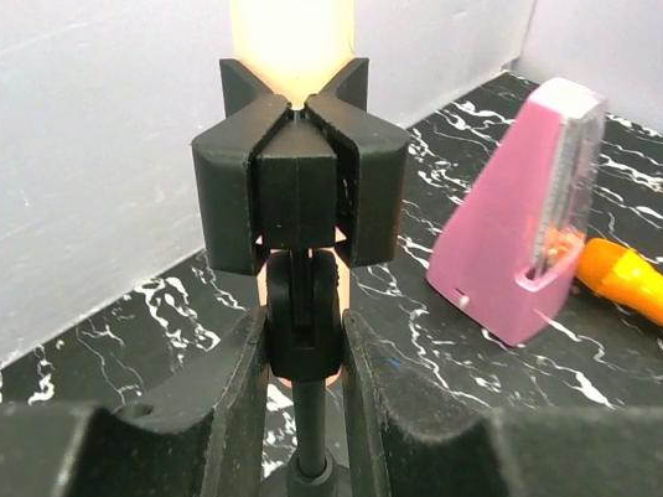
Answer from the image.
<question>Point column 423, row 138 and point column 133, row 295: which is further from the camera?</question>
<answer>point column 423, row 138</answer>
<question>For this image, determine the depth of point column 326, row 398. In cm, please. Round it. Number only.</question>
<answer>39</answer>
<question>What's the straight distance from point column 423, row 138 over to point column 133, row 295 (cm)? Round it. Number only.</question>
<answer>39</answer>
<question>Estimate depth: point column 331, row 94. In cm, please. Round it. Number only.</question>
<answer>11</answer>
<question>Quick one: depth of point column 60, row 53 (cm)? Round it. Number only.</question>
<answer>32</answer>
